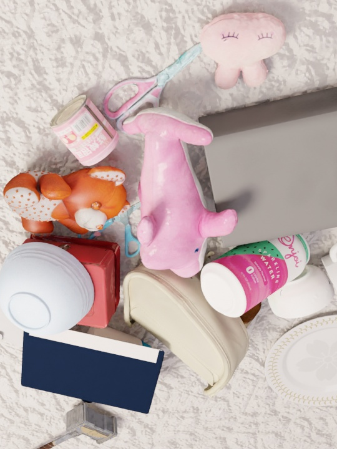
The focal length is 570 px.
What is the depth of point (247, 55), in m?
0.71
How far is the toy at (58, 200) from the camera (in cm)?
83.5
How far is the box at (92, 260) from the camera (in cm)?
91.7
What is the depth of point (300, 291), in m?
0.90
